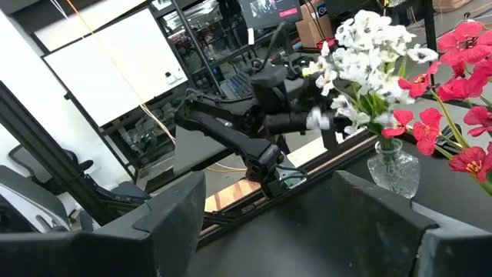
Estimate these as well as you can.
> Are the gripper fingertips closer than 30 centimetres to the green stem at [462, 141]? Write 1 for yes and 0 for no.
1
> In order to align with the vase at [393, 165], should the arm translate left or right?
right
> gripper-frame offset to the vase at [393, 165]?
right: 25.0 centimetres, down: 15.0 centimetres, forward: 31.1 centimetres
